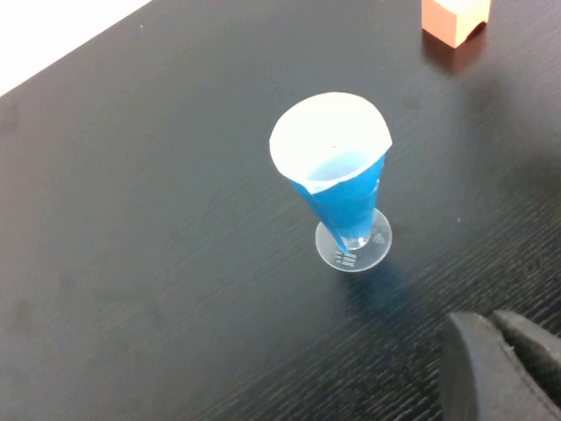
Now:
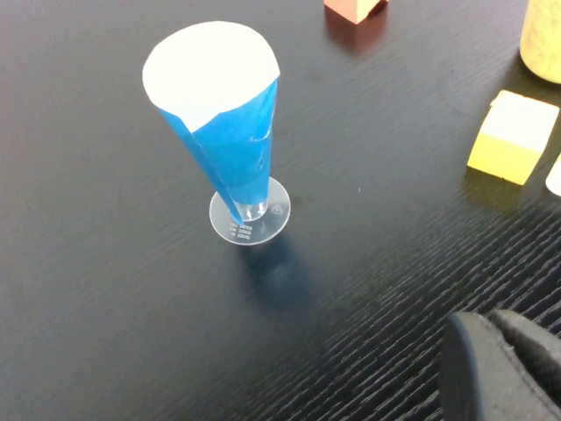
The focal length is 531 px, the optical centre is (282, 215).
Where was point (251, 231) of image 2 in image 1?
[355, 259]
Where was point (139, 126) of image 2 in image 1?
[250, 156]
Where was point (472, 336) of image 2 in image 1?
on the gripper
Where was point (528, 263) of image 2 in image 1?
out of view
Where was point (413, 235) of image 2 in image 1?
[512, 266]
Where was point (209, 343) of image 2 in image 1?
[321, 362]
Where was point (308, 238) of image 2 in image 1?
[409, 266]
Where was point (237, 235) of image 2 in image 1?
[341, 262]
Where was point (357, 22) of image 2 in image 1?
[455, 46]
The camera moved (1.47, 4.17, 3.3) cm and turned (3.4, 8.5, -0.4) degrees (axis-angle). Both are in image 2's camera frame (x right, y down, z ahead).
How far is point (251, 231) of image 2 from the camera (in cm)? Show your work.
In image 1: (355, 259)
Lens distortion: small
With the camera's turn undone = (355, 259) rotated by (-3.4, -8.5, 0.4) degrees = (276, 291)
Parallax in y = 291 - 231 = 60 px
Pixels from centre = 291 - 215 = 76 px
Depth = (focal length × move down - pixels from centre × move ahead) / parallax = (531 × 4.17 - 76 × 3.3) / 60 = (2214.27 - 250.8) / 60 = 1963.47 / 60 = 32.7 cm
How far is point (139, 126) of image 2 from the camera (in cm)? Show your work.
In image 1: (250, 156)
Lens distortion: small
With the camera's turn undone = (250, 156) rotated by (-3.4, -8.5, 0.4) degrees = (170, 186)
Parallax in y = 186 - 126 = 60 px
Pixels from centre = 186 - 215 = -29 px
Depth = (focal length × move down - pixels from centre × move ahead) / parallax = (531 × 4.17 - (-29) × 3.3) / 60 = (2214.27 - (-95.7)) / 60 = 2309.97 / 60 = 38.5 cm
